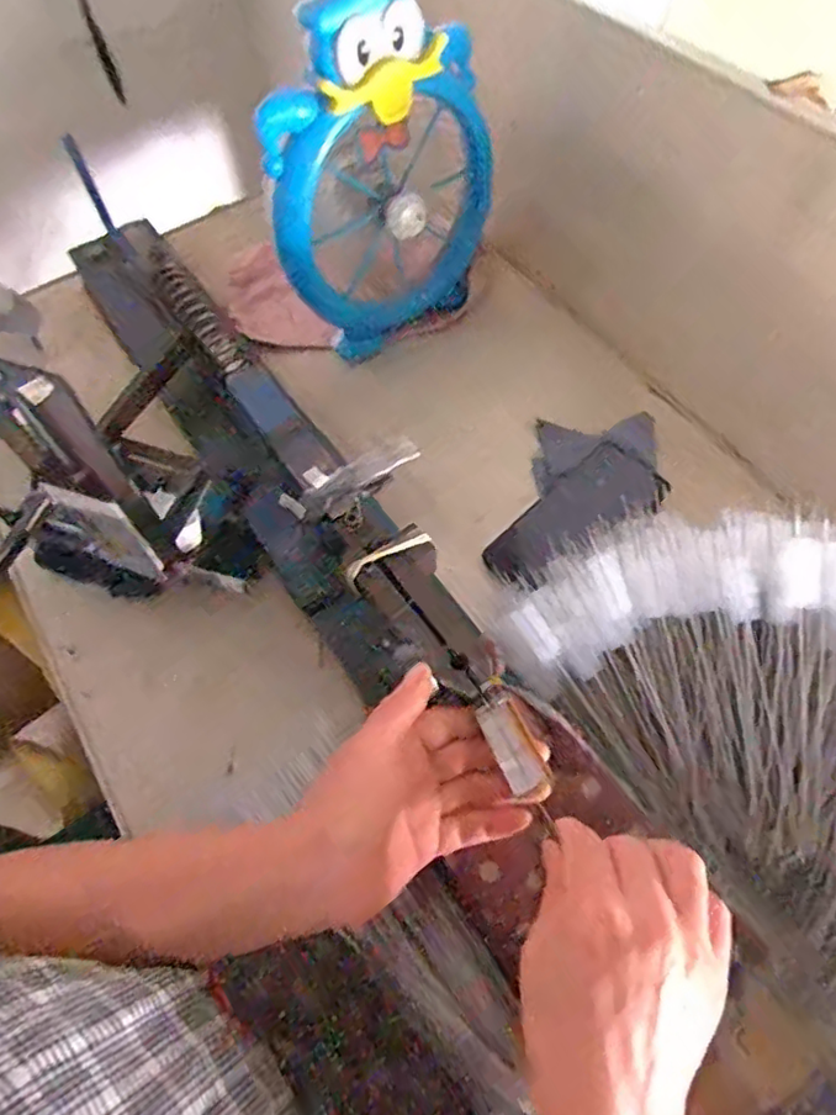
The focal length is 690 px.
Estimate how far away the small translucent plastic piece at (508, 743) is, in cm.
37.2
